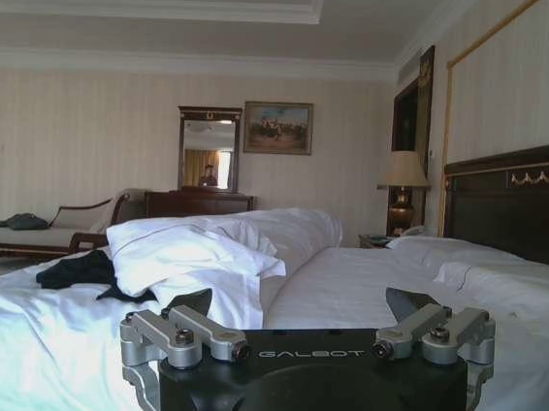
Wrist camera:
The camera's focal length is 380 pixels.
The depth of the clothes at (84,270) is 118 cm.
The estimated distance from the clothes at (84,270) to point (274,166) is 342 cm.
How much farther point (274,166) is than the bed at (355,281) from the camera: 290 cm.
In this image, the depth of point (508,30) is roughly 213 cm.
Between point (457,166) and point (207,33), the nearer to the camera turns out to be point (457,166).
A straight line from point (41,180) to the bed at (355,281) would be 434 cm long.
